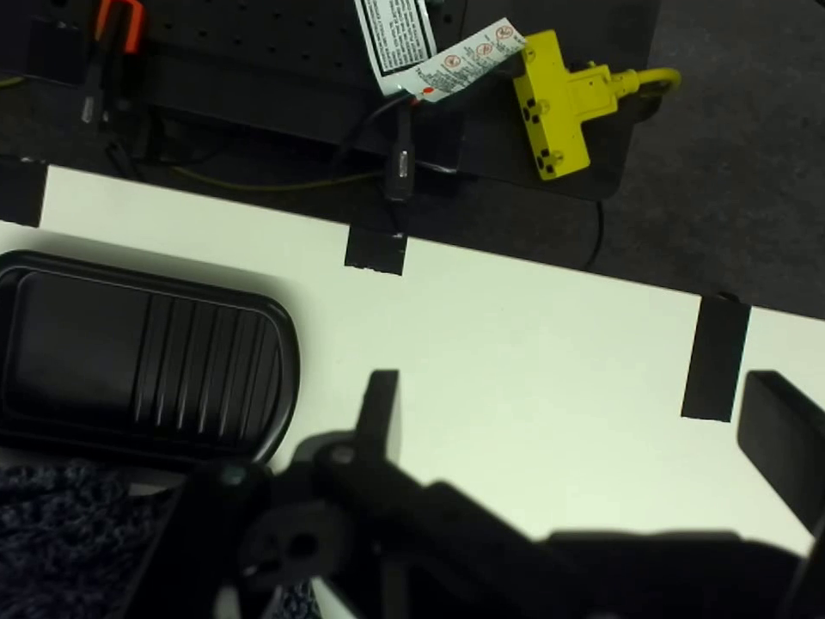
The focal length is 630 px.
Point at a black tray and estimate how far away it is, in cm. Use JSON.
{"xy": [123, 366], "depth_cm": 52.0}
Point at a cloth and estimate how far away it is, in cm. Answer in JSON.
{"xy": [20, 538], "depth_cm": 42.3}
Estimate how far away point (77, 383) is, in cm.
51.8
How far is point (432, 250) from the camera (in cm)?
54.4
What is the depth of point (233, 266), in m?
0.53
